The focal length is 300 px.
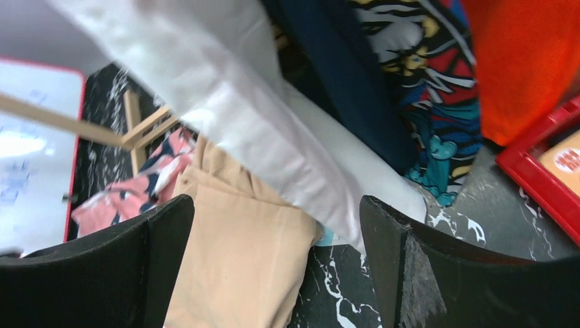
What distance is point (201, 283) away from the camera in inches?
16.27

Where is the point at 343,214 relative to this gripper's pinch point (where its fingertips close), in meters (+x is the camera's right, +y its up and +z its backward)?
(0.051, -0.021, -0.089)

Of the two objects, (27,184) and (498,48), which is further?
(27,184)

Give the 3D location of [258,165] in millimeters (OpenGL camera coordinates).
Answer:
(-19, 1, -173)

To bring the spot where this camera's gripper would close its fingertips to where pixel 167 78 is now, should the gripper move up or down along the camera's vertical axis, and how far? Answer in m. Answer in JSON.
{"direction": "up", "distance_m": 0.056}

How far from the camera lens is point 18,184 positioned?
1.981ft

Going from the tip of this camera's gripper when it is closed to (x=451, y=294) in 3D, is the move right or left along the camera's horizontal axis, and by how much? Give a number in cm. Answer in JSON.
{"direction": "right", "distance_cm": 4.4}

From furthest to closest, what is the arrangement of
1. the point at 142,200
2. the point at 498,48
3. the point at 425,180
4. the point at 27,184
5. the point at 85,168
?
the point at 85,168 → the point at 27,184 → the point at 142,200 → the point at 425,180 → the point at 498,48

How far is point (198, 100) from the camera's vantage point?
0.140m

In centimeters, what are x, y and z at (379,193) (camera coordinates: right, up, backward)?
(10.5, -3.2, -35.0)

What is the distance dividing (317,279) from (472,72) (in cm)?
29.4

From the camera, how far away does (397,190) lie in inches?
13.69

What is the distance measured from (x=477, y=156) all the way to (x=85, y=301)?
1.219ft

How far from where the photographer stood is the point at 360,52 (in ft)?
0.692

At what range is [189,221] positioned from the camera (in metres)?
0.143

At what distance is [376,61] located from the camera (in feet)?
0.753

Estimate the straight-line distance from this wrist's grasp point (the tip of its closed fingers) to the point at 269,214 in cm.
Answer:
25.2

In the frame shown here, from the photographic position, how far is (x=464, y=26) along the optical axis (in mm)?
177

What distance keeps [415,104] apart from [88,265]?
28.0 cm

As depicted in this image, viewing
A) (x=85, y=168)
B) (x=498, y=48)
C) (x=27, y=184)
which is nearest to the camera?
(x=498, y=48)

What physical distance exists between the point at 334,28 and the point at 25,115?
1.564 feet

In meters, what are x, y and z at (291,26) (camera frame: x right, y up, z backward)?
(0.000, 0.097, -0.202)

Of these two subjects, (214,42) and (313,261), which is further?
(313,261)

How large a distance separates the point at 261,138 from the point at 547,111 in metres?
0.256

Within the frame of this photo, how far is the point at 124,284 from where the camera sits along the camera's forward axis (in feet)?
0.280

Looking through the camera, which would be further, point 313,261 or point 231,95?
point 313,261

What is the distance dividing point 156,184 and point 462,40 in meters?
0.482
